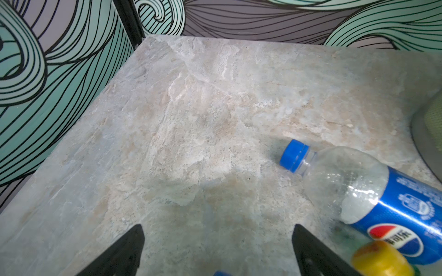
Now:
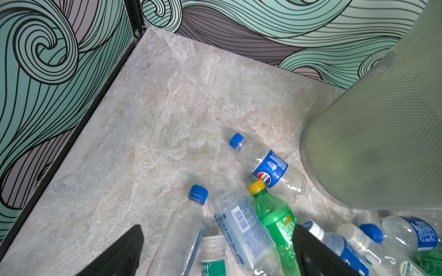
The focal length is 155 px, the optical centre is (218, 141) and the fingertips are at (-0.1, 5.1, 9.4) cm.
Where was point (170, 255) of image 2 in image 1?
out of view
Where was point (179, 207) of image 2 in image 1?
out of view
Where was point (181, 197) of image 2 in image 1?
out of view
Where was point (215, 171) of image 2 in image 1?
[259, 224]
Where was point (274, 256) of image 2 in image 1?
out of view
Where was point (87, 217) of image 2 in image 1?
out of view
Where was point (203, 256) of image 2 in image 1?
out of view
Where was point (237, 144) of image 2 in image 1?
[300, 163]
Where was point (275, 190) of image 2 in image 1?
out of view
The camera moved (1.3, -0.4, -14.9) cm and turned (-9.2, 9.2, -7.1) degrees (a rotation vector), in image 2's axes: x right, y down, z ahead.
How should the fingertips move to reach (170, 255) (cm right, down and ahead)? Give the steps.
Same point in image 1: out of view, so can't triangulate
Depth ≈ 24.7 cm
Right of the camera ≈ -7.5 cm
Down from the camera ≈ 16.9 cm
Offset = (right, down, depth) - fingertips = (-7.5, 16.9, 24.7) - (-0.1, 5.1, 9.4) = (-7.4, 11.8, 15.3) cm
Between the fingers? no
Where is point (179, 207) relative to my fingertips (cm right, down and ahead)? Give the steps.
Same point in image 1: out of view, so can't triangulate
Depth ≈ 25.6 cm
Right of the camera ≈ -6.3 cm
Down from the camera ≈ 10.1 cm
Offset = (right, down, depth) - fingertips = (-6.3, 10.1, 25.6) - (-0.1, 5.1, 9.4) = (-6.2, 5.0, 16.2) cm
Between the fingers? no
